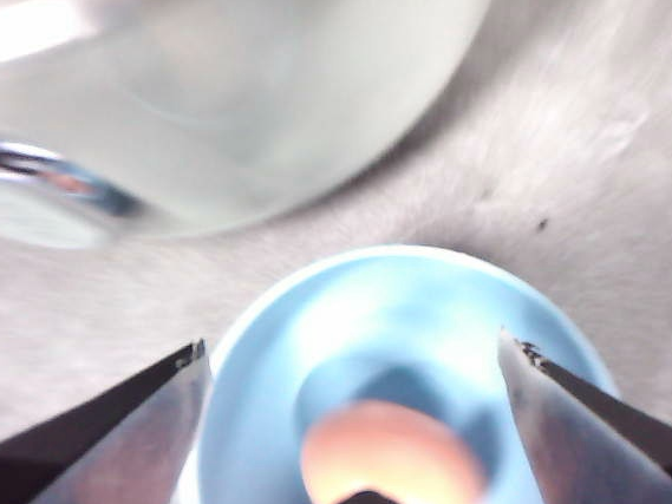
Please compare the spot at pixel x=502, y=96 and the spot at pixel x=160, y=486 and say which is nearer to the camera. the spot at pixel x=160, y=486
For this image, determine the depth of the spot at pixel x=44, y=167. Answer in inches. 4.4 inches
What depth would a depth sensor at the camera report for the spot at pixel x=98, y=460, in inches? 3.0 inches
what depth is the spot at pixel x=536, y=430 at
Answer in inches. 4.0 inches
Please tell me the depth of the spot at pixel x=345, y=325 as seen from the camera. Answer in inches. 7.1 inches
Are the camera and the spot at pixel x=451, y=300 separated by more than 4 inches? yes
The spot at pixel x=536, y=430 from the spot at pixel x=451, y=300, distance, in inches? 2.7 inches
